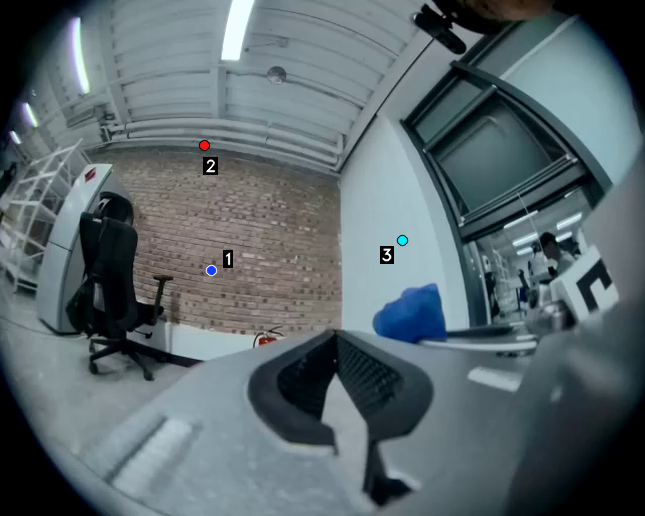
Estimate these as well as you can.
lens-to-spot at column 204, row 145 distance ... 142.4 centimeters.
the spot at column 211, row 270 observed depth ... 116.3 centimeters.
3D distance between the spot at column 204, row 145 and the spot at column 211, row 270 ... 174.0 centimeters.
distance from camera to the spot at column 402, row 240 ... 101.4 centimeters.
